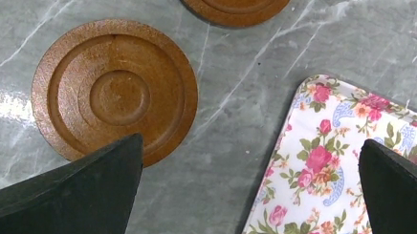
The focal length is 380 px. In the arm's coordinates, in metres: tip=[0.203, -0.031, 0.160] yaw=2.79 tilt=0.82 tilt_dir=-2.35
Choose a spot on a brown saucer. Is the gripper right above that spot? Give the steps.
Brown saucer: at (113, 90)
Spot straight below the gripper: (179, 96)
Offset right in the image ≈ -0.046 m
Offset up in the image ≈ 0.006 m
Image right, in the arm's axes = (cos(yaw), sin(yaw)) = (cos(2.79), sin(2.79)) = (-0.939, 0.344)
Image up, in the arm's axes = (-sin(yaw), cos(yaw)) = (-0.344, -0.939)
Move = offset right * image right + offset up * image up = -0.046 * (-0.939, 0.344) + 0.006 * (-0.344, -0.939) = (0.041, -0.021) m
Target = tip + move = (0.203, -0.031) + (0.041, -0.021) = (0.244, -0.052) m
Length of the move = sqrt(0.041^2 + (-0.021)^2) = 0.046 m
Lined up (within 0.02 m)? 0.046 >= 0.02, so no
